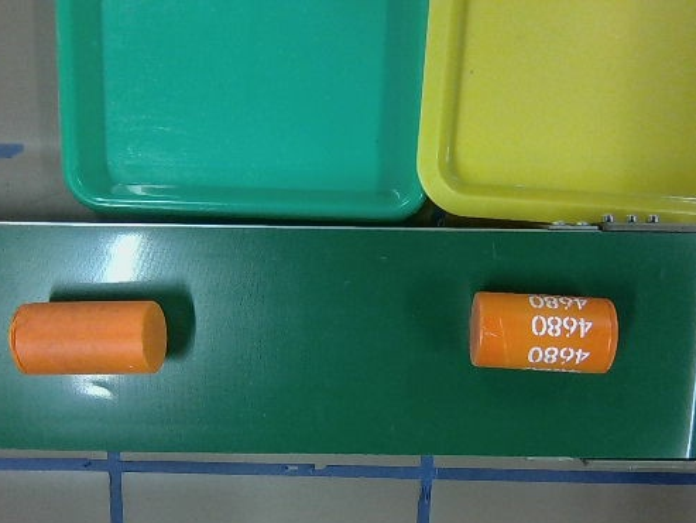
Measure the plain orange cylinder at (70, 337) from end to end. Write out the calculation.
True span ≈ 9.0 cm
Endpoints: (9, 337), (165, 337)
Apparent span = 165 - 9 = 156 px
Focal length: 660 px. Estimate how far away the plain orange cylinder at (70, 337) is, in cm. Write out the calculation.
Depth = focal length · true span / apparent span = 660 · 9.0 / 156 = 38.1 cm
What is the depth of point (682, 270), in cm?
41.5
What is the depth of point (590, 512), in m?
0.519
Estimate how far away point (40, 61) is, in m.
0.459
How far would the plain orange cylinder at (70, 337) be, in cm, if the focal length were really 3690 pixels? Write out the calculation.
Depth = focal length · true span / apparent span = 3690 · 9.0 / 156 = 212.9 cm
